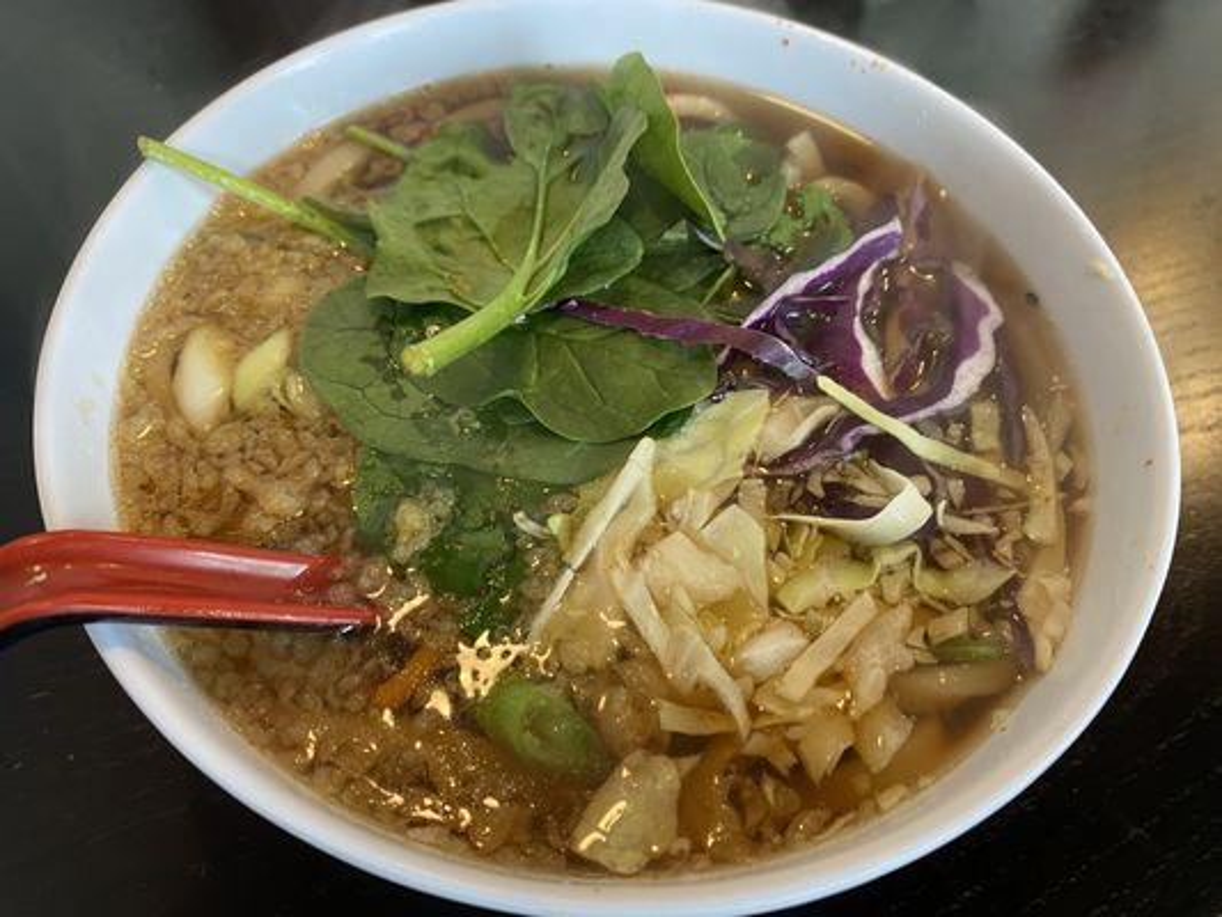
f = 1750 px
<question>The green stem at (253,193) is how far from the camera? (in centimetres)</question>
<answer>The depth is 29.7 cm.</answer>
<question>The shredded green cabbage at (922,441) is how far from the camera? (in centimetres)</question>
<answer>The depth is 28.6 cm.</answer>
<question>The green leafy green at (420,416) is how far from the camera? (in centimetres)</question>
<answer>The depth is 28.5 cm.</answer>
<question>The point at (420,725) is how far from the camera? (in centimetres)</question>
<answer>The depth is 27.1 cm.</answer>
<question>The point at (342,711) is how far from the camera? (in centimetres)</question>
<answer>The depth is 27.1 cm.</answer>
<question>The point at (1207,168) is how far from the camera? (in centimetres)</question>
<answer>The depth is 37.1 cm.</answer>
